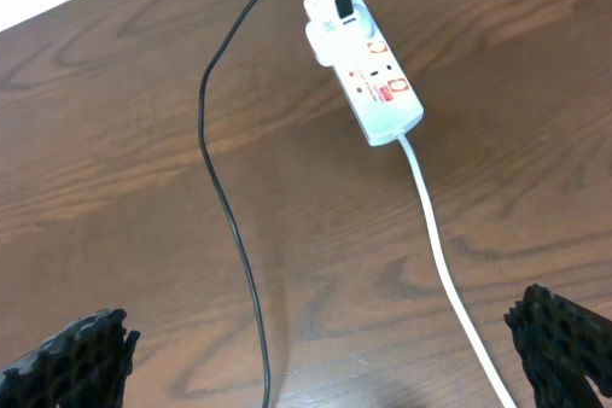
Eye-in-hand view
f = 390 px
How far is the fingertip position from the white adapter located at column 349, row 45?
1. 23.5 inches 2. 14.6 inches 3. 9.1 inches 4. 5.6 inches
2. 14.6 inches
